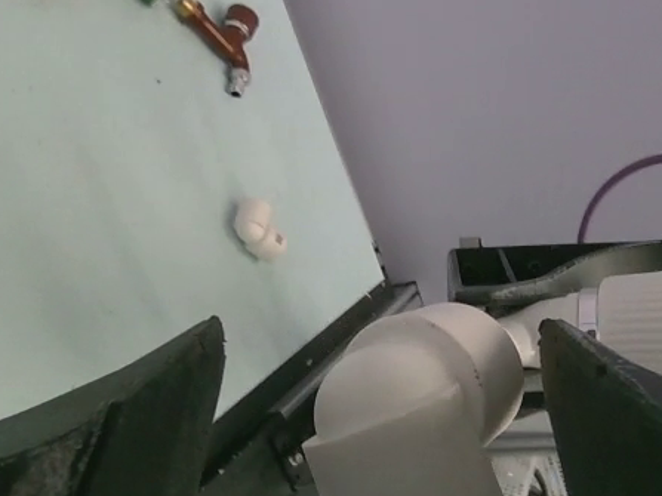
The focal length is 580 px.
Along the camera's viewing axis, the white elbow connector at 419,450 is 11 centimetres out.
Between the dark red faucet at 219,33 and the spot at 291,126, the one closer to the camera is the dark red faucet at 219,33.
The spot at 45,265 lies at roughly 46 centimetres from the camera.
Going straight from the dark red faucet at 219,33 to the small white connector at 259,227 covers 22 centimetres.
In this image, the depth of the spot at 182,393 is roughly 12 centimetres.
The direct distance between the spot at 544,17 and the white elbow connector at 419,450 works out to 73 centimetres.
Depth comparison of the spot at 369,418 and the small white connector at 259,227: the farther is the small white connector at 259,227.
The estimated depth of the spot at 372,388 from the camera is 12 centimetres.
